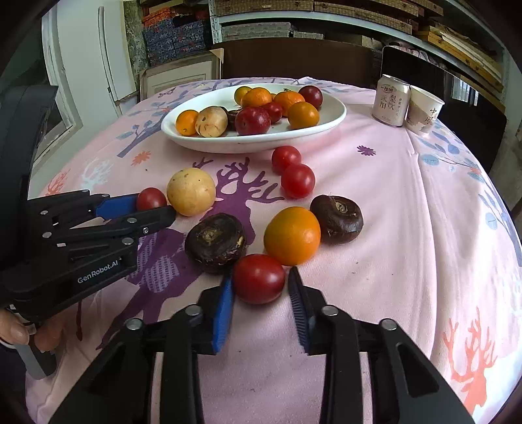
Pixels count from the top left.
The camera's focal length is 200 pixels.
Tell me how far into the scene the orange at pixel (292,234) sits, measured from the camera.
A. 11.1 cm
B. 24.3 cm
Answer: A
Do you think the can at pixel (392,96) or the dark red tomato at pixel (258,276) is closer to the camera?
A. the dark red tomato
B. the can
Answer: A
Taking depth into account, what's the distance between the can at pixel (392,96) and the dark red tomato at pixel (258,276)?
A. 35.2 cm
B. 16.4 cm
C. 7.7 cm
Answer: A
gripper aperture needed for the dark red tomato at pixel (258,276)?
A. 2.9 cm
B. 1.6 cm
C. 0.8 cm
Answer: A
